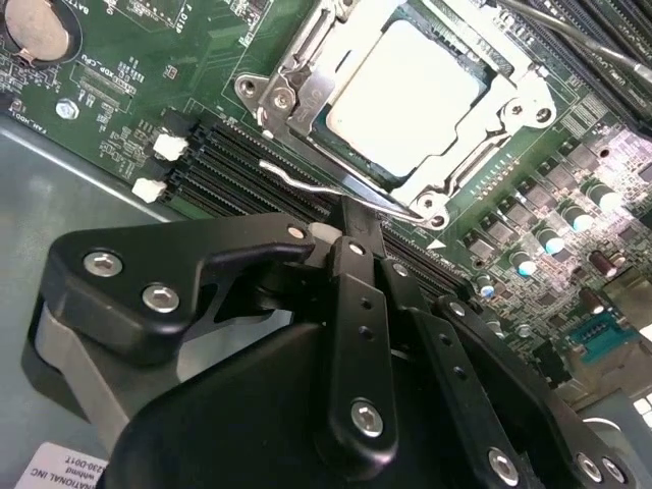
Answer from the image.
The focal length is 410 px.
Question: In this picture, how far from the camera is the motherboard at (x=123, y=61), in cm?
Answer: Depth: 14.4 cm.

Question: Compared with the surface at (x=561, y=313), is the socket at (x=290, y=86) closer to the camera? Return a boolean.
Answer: true

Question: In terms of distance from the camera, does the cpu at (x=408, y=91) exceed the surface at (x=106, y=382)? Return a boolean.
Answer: true

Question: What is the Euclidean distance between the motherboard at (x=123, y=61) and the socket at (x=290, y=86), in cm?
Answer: I get 6.1 cm.

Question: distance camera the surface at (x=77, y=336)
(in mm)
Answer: Its depth is about 70 mm.

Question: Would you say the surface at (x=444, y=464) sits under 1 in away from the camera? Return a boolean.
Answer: false

